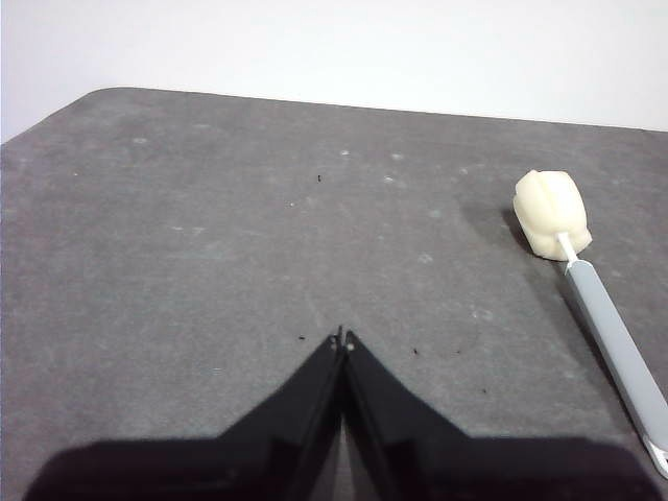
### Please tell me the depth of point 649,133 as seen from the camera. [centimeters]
75.6 centimeters or so.

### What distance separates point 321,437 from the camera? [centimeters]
Maybe 9.5 centimeters.

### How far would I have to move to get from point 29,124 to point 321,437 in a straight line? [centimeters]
Just about 88.1 centimeters.

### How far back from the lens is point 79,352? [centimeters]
About 27.9 centimeters.

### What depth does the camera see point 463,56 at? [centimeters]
Roughly 70.8 centimeters.

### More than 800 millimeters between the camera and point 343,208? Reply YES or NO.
NO

